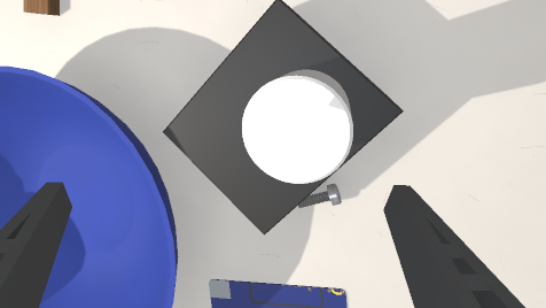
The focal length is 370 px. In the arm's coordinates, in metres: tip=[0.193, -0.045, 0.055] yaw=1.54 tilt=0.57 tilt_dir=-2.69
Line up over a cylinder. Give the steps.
Cylinder: at (298, 126)
Where the gripper would land: (263, 148)
Offset right in the picture ≈ 0.012 m
Offset up in the picture ≈ 0.008 m
Picture right, in the arm's axes = (cos(yaw), sin(yaw)) = (cos(1.54), sin(1.54)) = (0.031, 1.000)
Picture up, in the arm's axes = (-sin(yaw), cos(yaw)) = (-1.000, 0.031)
Move = offset right × picture right + offset up × picture up = 0.012 × (0.031, 1.000) + 0.008 × (-1.000, 0.031) = (-0.008, 0.012) m
Goal = tip + move = (0.193, -0.045) + (-0.008, 0.012) = (0.185, -0.033) m
Length of the move = √((-0.008)² + 0.012²) = 0.014 m
Already lined up (within 0.02 m)? 0.014 < 0.02, so yes
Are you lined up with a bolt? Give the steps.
Bolt: at (324, 197)
Where the gripper would land: (263, 148)
Offset right in the picture ≈ 0.019 m
Offset up in the picture ≈ -0.046 m
Picture right, in the arm's axes = (cos(yaw), sin(yaw)) = (cos(1.54), sin(1.54)) = (0.031, 1.000)
Picture up, in the arm's axes = (-sin(yaw), cos(yaw)) = (-1.000, 0.031)
Move = offset right × picture right + offset up × picture up = 0.019 × (0.031, 1.000) + (-0.046) × (-1.000, 0.031) = (0.047, 0.018) m
Goal = tip + move = (0.193, -0.045) + (0.047, 0.018) = (0.240, -0.027) m
Length of the move = √(0.047² + 0.018²) = 0.050 m
Lined up (within 0.02 m)? 0.050 ≥ 0.02, so no
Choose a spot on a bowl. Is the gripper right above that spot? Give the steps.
Bowl: at (107, 235)
Where the gripper would land: (263, 148)
Offset right in the picture ≈ -0.125 m
Offset up in the picture ≈ -0.094 m
Picture right, in the arm's axes = (cos(yaw), sin(yaw)) = (cos(1.54), sin(1.54)) = (0.031, 1.000)
Picture up, in the arm's axes = (-sin(yaw), cos(yaw)) = (-1.000, 0.031)
Move = offset right × picture right + offset up × picture up = -0.125 × (0.031, 1.000) + (-0.094) × (-1.000, 0.031) = (0.090, -0.128) m
Goal = tip + move = (0.193, -0.045) + (0.090, -0.128) = (0.283, -0.173) m
Length of the move = √(0.090² + (-0.128)²) = 0.156 m
Lined up (within 0.02 m)? 0.156 ≥ 0.02, so no
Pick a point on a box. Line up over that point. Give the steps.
Box: at (231, 92)
Where the gripper would land: (263, 148)
Offset right in the picture ≈ -0.023 m
Offset up in the picture ≈ 0.014 m
Picture right, in the arm's axes = (cos(yaw), sin(yaw)) = (cos(1.54), sin(1.54)) = (0.031, 1.000)
Picture up, in the arm's axes = (-sin(yaw), cos(yaw)) = (-1.000, 0.031)
Move = offset right × picture right + offset up × picture up = -0.023 × (0.031, 1.000) + 0.014 × (-1.000, 0.031) = (-0.015, -0.023) m
Goal = tip + move = (0.193, -0.045) + (-0.015, -0.023) = (0.178, -0.068) m
Length of the move = √((-0.015)² + (-0.023)²) = 0.027 m
Already lined up (within 0.02 m)? 0.027 ≥ 0.02, so no
